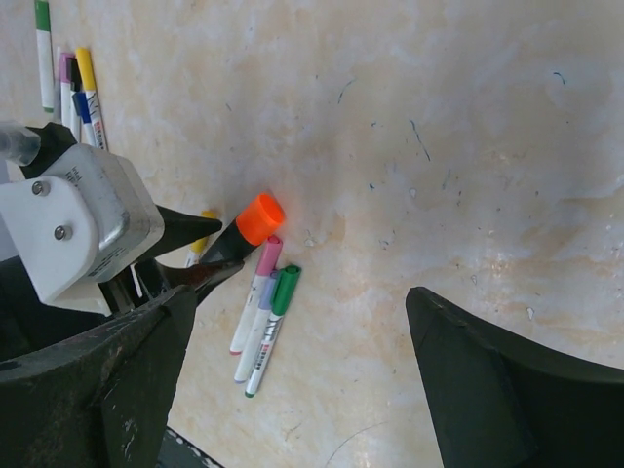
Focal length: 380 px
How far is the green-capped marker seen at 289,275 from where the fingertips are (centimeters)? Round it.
12

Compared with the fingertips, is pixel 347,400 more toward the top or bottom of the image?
bottom

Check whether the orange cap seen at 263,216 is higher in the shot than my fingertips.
yes

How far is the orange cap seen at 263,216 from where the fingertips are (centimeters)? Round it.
12

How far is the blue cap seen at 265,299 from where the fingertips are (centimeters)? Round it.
15

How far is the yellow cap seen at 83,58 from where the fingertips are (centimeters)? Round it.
39

